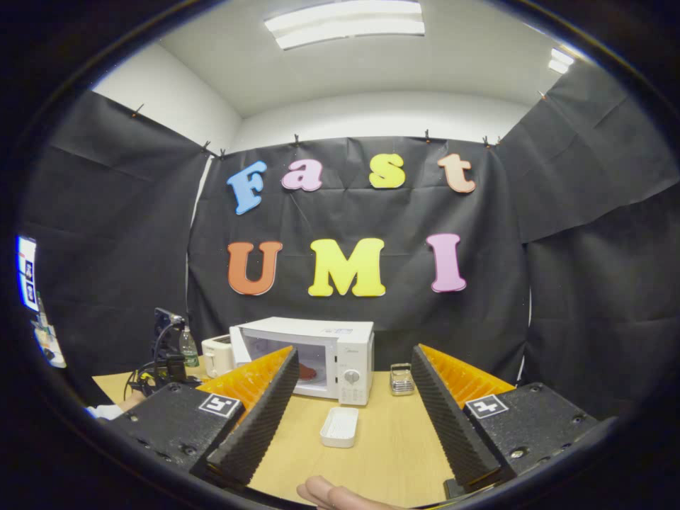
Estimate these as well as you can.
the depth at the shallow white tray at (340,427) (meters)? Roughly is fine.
I'd say 0.37 m.
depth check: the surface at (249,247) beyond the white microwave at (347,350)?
Yes
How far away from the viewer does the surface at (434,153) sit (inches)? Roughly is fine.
It's 43 in away.
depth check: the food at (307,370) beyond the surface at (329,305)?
No
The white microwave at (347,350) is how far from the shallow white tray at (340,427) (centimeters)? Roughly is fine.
My estimate is 23 cm.
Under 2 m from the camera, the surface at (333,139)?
Yes
